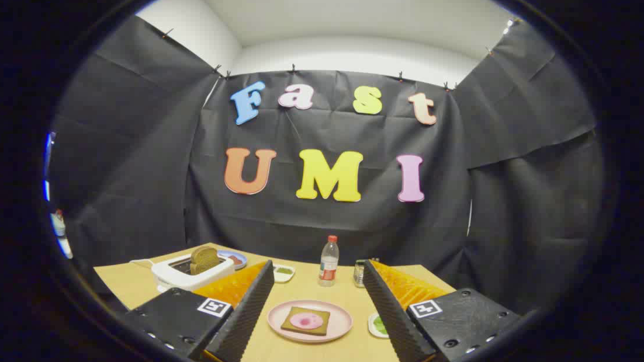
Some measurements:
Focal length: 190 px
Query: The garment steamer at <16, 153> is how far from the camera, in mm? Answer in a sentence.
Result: No garment steamer in view, so I can't say.
